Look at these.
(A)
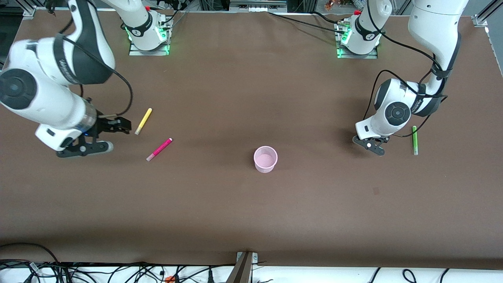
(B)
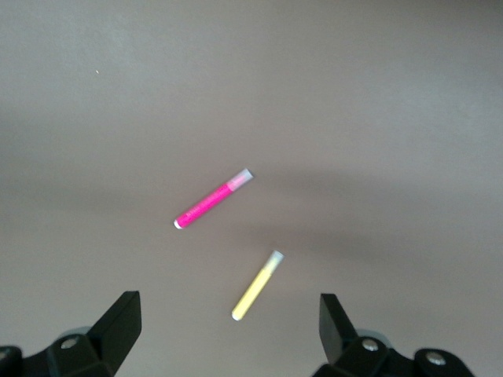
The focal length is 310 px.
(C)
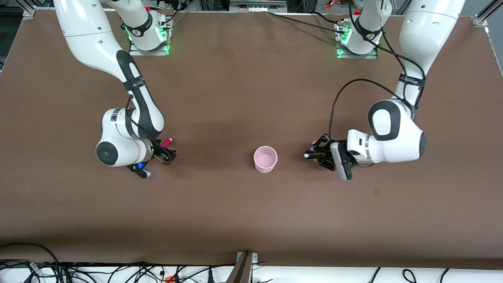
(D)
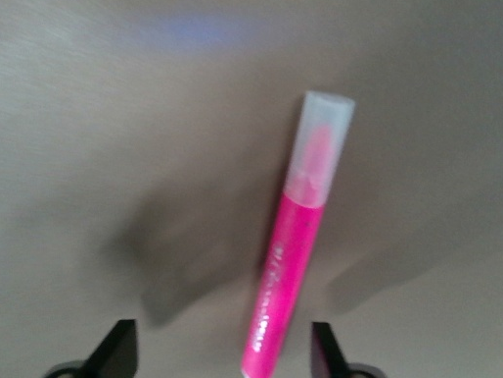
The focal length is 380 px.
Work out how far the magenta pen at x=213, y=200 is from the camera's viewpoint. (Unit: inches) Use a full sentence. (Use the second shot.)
The camera's distance to the magenta pen at x=213, y=200 comes out to 17.2 inches.
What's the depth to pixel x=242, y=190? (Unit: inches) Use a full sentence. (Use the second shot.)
From the look of it, pixel x=242, y=190 is 17.4 inches from the camera.
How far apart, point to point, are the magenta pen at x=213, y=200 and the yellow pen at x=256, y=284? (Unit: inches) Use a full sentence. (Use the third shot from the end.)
The direct distance between the magenta pen at x=213, y=200 and the yellow pen at x=256, y=284 works out to 6.1 inches.
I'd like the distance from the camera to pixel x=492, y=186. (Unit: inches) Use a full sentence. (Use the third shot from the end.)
The estimated depth of pixel x=492, y=186 from the camera is 17.9 inches.
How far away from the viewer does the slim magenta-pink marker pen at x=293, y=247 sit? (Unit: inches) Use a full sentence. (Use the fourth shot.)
In camera coordinates, the slim magenta-pink marker pen at x=293, y=247 has a depth of 5.6 inches.
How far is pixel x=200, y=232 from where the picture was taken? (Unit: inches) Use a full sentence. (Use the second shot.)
Pixel x=200, y=232 has a depth from the camera of 17.9 inches.
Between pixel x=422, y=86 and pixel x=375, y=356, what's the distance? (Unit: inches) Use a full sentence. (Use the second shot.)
As the crow flies, pixel x=422, y=86 to pixel x=375, y=356 is 16.6 inches.
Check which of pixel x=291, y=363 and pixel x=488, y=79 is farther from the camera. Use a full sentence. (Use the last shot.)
Between pixel x=291, y=363 and pixel x=488, y=79, the object deeper in the scene is pixel x=291, y=363.
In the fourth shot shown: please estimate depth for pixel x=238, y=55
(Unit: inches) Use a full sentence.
Measured from the camera, pixel x=238, y=55 is 4.7 inches away.
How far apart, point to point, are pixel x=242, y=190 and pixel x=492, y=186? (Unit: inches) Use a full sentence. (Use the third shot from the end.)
The estimated distance from pixel x=492, y=186 to pixel x=242, y=190 is 14.9 inches.
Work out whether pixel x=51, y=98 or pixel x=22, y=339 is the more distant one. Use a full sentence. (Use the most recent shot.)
Between pixel x=51, y=98 and pixel x=22, y=339, the greater distance from the camera belongs to pixel x=22, y=339.
